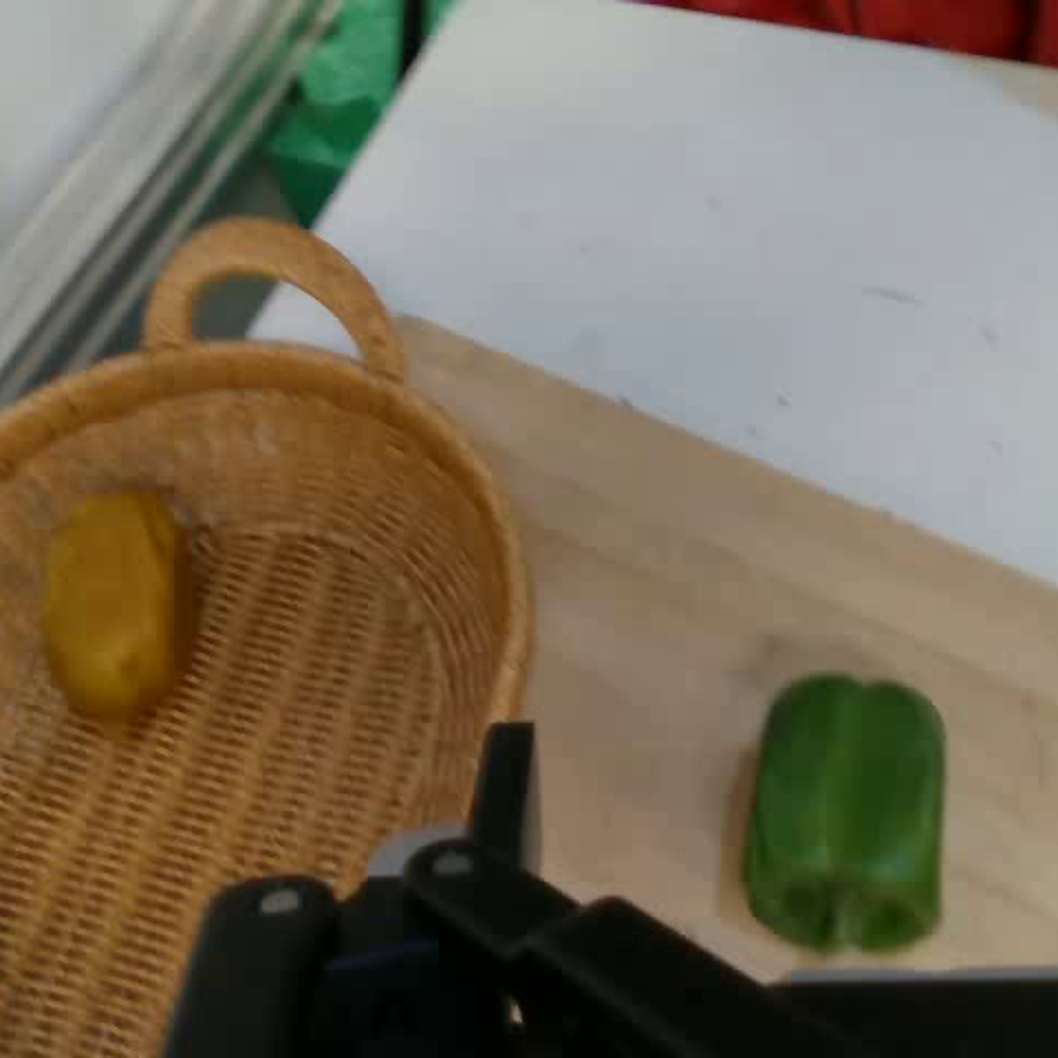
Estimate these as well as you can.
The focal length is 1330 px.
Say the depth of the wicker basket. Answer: The wicker basket sits about 533 mm away.
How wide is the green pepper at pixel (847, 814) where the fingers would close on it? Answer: About 59 mm.
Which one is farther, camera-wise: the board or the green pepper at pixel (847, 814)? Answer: I think the board.
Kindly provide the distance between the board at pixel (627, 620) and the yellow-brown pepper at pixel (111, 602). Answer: Straight line: 195 mm.
